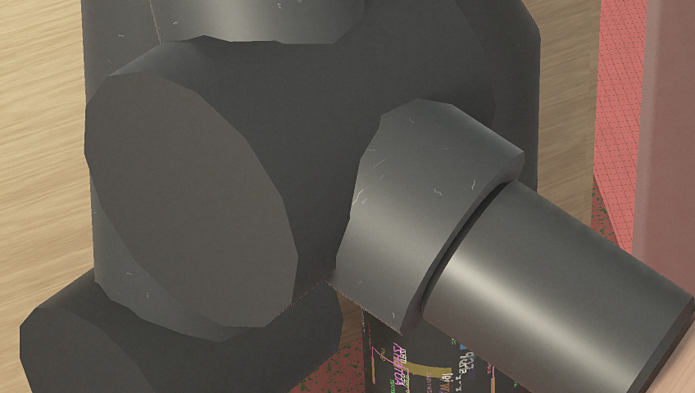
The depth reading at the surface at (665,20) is 161.2 cm.
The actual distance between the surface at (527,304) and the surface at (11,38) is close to 34.0 cm.
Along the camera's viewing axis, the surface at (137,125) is 59.9 cm out.
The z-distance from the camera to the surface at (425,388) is 93.4 cm.
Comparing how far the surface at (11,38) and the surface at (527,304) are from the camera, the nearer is the surface at (527,304).
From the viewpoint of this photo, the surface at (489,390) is 93.8 cm away.
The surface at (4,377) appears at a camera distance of 93.6 cm.
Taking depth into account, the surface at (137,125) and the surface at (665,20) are 107.6 cm apart.
